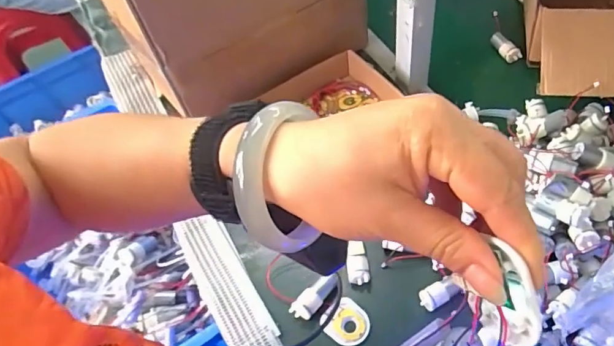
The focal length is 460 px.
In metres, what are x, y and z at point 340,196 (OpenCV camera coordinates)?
(0.015, 0.010, 0.190)

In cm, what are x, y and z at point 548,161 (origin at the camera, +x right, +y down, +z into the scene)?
(30.8, -1.5, 54.7)

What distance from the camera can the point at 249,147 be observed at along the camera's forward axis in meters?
0.222

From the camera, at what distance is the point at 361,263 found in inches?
22.82

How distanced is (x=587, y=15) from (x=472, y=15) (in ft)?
1.066

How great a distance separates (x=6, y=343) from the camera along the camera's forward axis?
21.7 centimetres

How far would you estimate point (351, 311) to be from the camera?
0.564 metres

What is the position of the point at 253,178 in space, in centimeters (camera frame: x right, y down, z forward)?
(-2.3, 0.3, 21.9)

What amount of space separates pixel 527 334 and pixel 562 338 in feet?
1.254

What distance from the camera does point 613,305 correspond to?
441 mm

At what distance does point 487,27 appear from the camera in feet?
3.100

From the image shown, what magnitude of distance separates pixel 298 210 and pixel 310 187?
0.015 metres

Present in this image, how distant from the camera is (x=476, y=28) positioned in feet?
3.125

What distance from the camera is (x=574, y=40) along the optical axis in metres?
0.667

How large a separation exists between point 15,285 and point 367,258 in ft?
1.348

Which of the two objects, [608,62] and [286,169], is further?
[608,62]

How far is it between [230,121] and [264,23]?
1.681 ft

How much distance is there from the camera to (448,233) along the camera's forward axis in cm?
18.1

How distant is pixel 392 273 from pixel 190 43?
0.450m
